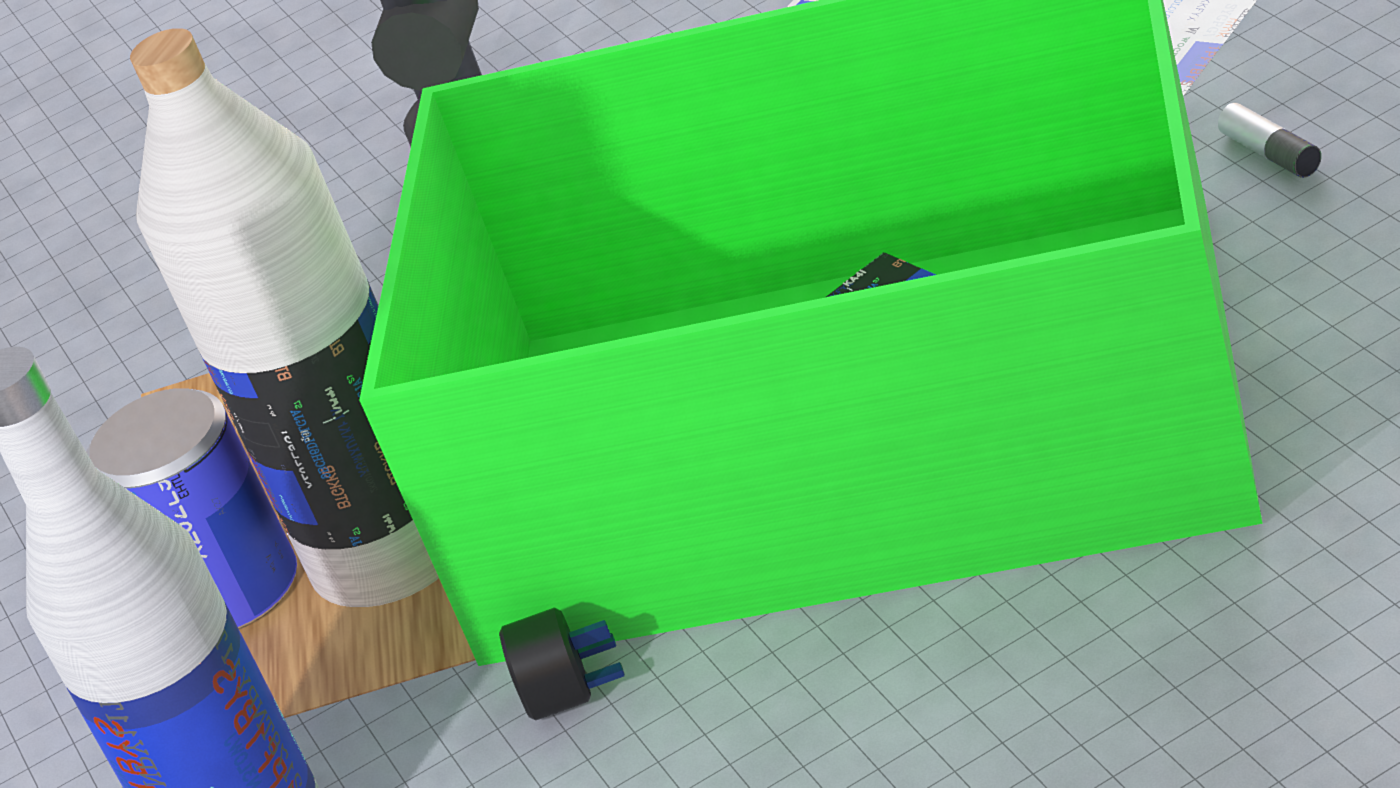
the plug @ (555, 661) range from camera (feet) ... 4.4
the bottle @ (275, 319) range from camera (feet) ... 4.5
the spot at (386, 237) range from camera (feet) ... 5.7
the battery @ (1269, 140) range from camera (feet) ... 5.1
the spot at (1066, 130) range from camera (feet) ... 4.9
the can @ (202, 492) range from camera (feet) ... 4.7
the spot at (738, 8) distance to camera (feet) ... 6.0
